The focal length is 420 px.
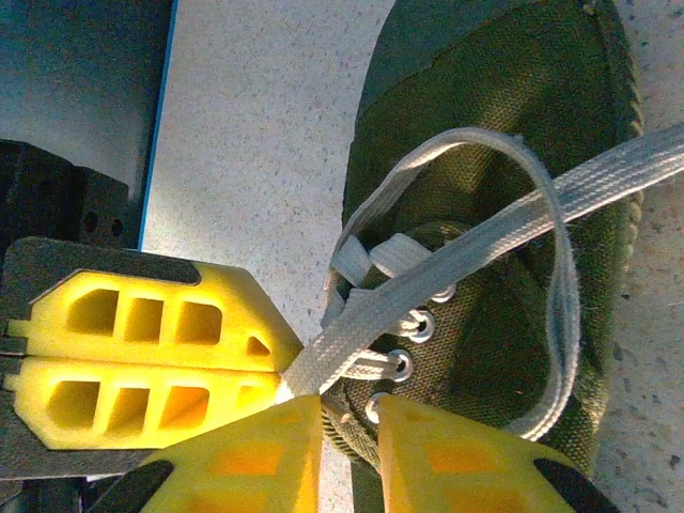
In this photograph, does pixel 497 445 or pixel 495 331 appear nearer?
pixel 497 445

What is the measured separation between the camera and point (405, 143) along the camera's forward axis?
13.6 cm

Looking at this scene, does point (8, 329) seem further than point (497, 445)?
Yes

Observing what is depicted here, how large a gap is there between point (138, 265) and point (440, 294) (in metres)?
0.07

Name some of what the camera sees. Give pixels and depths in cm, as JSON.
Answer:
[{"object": "shoe", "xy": [470, 197], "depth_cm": 10.7}, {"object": "eyelets", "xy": [401, 364], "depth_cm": 10.8}]

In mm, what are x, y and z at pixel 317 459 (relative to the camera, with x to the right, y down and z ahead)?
(-5, 42, 88)

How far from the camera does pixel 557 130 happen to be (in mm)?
98

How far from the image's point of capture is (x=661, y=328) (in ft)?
0.36

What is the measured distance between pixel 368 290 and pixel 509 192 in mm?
43

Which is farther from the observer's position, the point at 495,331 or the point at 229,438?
the point at 495,331

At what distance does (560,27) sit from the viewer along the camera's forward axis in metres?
0.10

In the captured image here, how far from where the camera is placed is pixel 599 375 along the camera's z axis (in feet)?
0.29

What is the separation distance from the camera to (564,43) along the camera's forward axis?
98 millimetres

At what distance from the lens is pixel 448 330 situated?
106 mm

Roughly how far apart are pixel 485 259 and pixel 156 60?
573mm

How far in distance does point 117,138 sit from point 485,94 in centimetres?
55.4

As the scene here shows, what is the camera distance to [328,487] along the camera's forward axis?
0.22m

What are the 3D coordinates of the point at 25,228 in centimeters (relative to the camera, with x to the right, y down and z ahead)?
(-9.0, -0.9, 11.6)
